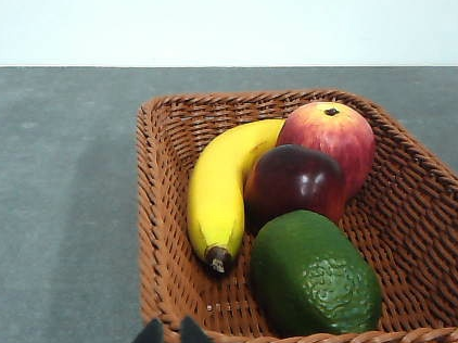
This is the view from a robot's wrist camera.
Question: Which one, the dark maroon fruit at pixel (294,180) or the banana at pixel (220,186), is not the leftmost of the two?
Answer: the dark maroon fruit

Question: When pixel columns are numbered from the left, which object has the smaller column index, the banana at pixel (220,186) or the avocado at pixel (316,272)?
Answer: the banana

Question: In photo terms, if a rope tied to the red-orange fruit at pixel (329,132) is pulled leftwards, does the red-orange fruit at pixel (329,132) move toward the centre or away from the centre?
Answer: toward the centre

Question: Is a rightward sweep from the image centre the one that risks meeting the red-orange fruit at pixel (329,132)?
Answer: yes

